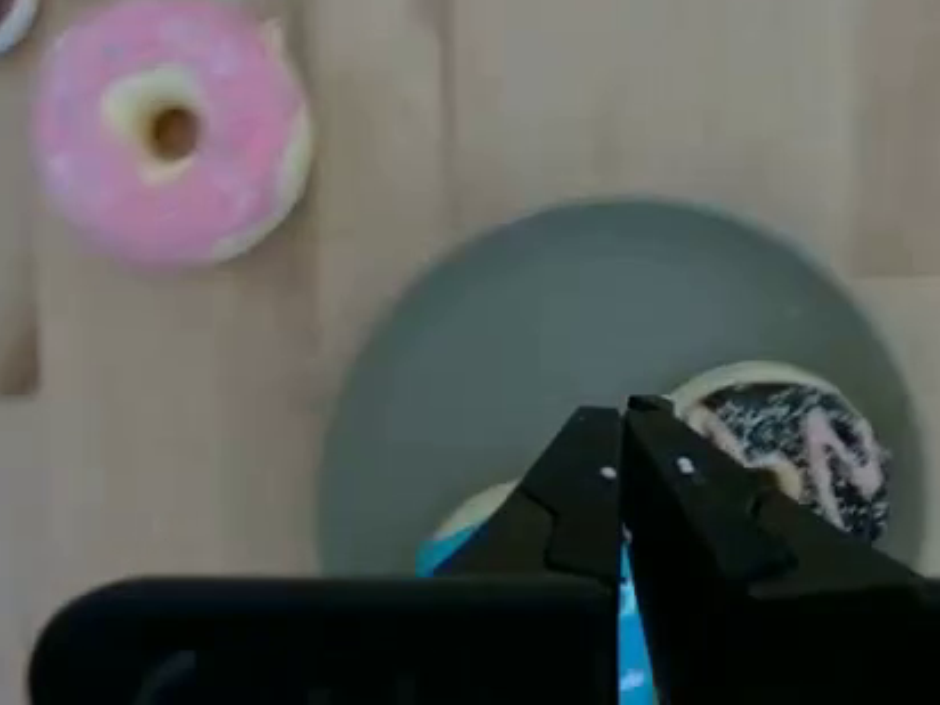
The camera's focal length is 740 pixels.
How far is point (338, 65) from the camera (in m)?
0.246
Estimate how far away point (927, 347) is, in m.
0.262
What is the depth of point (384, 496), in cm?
24.3
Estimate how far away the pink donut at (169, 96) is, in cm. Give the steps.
True span: about 7.9 cm
Edges: (35, 131), (309, 131)
Span in pixels = 309 - 35 = 274 px
Distance = focal length * true span / span in pixels = 740 * 7.9 / 274 = 21.3 cm
